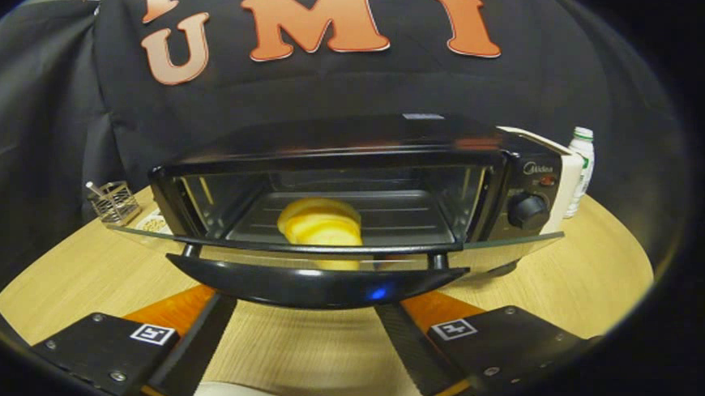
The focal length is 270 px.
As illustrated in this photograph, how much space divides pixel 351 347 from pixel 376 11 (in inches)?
29.77

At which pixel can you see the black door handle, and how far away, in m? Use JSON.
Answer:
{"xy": [315, 285], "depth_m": 0.097}

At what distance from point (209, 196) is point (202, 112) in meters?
0.631

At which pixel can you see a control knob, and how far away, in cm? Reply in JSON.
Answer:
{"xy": [527, 210], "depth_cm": 17.8}

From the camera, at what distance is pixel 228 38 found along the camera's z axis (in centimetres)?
55.2

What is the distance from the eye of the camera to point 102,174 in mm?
702

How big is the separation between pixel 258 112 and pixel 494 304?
75.3 centimetres

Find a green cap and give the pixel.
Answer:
[583,134]

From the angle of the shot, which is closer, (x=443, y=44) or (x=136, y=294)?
(x=136, y=294)

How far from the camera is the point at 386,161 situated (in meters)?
0.190

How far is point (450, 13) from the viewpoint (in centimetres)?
48.9

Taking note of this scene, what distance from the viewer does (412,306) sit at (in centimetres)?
11.3

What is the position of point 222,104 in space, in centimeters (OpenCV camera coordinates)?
(-38.0, -32.4, 68.1)

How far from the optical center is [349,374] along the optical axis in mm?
187

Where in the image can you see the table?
[587,267]

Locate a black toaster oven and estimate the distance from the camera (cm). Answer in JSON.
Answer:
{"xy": [506, 162], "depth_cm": 17.2}

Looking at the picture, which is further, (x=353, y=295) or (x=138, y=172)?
(x=138, y=172)

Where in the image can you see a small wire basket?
(113, 201)

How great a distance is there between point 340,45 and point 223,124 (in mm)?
447

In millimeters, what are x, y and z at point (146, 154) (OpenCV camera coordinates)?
(-785, -193, 785)

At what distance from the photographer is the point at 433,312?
4.22 inches

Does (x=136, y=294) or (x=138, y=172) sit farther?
(x=138, y=172)

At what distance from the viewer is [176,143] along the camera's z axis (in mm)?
768
